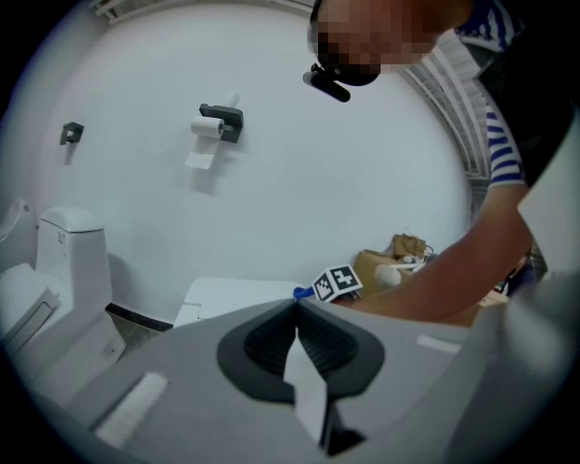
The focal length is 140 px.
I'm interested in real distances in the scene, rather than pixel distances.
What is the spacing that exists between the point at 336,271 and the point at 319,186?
455 mm

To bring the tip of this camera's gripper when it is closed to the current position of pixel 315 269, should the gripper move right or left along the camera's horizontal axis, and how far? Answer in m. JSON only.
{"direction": "right", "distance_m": 0.112}

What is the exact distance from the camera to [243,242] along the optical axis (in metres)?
0.569

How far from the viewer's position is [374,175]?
0.713 m

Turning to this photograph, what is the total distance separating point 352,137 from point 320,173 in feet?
1.013

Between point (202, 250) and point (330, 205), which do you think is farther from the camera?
point (330, 205)

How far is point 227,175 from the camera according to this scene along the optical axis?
50.7cm

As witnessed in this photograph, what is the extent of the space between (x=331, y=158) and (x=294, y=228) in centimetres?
39.7

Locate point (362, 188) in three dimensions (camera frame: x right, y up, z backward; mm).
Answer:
(386, 235, -699)

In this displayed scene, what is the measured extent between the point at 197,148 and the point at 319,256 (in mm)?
728

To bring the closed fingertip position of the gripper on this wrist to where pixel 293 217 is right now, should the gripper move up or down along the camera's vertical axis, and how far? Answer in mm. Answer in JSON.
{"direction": "up", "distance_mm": 112}

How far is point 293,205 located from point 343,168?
13.31 inches

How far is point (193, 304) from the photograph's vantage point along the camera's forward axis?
0.926ft

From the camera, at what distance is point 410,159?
79.8 centimetres

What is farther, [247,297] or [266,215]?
[266,215]

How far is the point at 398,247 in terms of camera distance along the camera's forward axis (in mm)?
800

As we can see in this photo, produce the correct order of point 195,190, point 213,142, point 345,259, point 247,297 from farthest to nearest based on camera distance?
point 345,259 → point 195,190 → point 213,142 → point 247,297

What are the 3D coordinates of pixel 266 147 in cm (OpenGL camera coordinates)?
(-11.2, 36.1, -53.0)

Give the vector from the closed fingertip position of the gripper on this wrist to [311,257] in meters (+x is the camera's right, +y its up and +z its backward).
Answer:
(0.085, -0.083, -0.565)

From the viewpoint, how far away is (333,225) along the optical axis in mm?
682

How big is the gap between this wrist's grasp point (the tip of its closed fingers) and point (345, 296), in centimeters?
21.7

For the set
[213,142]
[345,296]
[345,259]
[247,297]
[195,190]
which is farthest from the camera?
[345,259]

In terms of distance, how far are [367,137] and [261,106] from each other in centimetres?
60.8

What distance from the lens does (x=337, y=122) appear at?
590 mm

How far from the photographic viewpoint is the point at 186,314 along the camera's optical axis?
24.5 cm

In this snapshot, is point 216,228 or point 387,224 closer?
point 216,228

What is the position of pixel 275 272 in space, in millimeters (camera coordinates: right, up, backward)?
(-85, -198, -632)
